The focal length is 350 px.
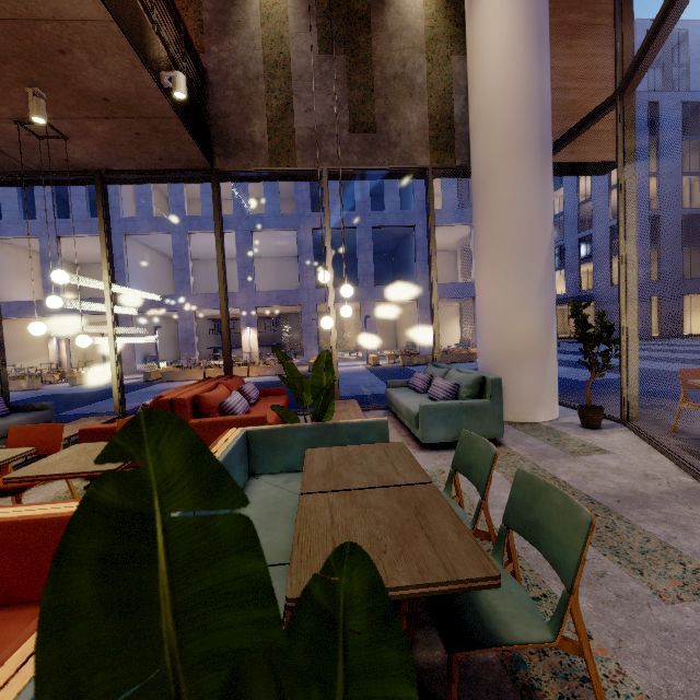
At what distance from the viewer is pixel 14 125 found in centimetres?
482

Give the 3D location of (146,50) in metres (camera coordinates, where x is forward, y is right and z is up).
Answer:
(3.93, -2.29, 3.36)

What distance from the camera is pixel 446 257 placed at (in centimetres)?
3209

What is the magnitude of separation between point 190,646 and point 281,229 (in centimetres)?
2458

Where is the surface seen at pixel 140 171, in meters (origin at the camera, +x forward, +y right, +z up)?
(6.23, -3.73, 3.18)

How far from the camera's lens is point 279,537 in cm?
186

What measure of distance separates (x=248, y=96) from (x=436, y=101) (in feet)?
11.4

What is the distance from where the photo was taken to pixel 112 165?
19.8ft

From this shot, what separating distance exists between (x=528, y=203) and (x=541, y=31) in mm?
2515

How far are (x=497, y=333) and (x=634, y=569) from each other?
12.4 ft

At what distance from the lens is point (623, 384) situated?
4965 mm

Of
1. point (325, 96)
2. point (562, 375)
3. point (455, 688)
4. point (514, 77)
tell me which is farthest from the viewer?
point (562, 375)

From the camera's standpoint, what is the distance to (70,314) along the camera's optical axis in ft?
72.9

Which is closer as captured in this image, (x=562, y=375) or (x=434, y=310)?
(x=434, y=310)

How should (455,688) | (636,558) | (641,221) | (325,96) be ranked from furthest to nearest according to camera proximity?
(641,221)
(325,96)
(636,558)
(455,688)

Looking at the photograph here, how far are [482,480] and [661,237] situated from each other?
39.6 m

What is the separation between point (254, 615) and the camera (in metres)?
0.43

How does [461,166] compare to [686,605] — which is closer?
[686,605]

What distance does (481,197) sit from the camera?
5.55 meters

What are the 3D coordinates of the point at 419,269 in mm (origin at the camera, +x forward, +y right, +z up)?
(23859, 4735, 5480)

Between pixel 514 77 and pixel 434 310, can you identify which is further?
pixel 434 310

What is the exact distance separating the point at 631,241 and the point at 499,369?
97.0 inches

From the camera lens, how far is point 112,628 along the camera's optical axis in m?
0.39
